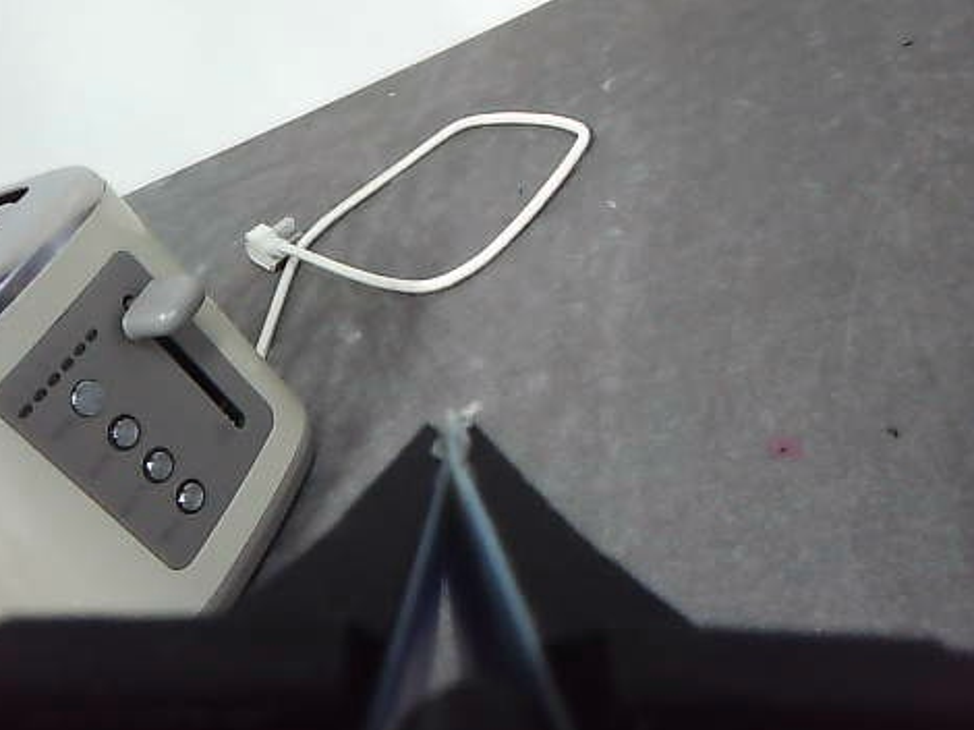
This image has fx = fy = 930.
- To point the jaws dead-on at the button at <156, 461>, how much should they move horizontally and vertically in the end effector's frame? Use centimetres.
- left by 12.2 centimetres and down by 13.6 centimetres
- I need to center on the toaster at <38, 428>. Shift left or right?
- left
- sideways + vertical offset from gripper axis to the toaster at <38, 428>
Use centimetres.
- left by 15.3 centimetres and down by 10.5 centimetres
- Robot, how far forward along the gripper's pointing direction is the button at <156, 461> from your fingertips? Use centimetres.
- 20.3 centimetres
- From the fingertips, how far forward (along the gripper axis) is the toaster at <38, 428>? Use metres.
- 0.177 metres
